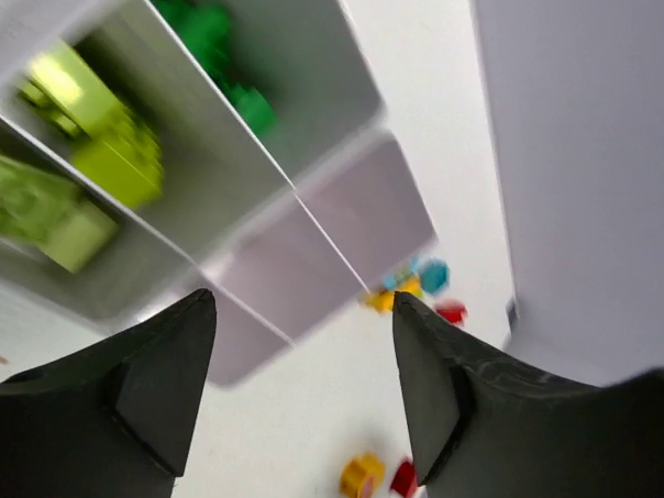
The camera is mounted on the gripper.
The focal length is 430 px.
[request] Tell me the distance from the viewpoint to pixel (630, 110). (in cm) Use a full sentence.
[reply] From the viewpoint of this photo, pixel (630, 110) is 44.3 cm away.
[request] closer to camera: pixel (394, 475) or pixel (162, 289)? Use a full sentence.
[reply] When pixel (394, 475) and pixel (162, 289) are compared by distance to the camera, the closer is pixel (162, 289).
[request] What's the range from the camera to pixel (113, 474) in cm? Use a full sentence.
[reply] The depth of pixel (113, 474) is 7.6 cm.
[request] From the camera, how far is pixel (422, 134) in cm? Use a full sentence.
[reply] The camera depth at pixel (422, 134) is 45.7 cm.
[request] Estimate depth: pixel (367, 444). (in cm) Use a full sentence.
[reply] The estimated depth of pixel (367, 444) from the camera is 60.2 cm.
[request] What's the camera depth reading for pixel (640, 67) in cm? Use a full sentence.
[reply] Pixel (640, 67) is at a depth of 40.5 cm.
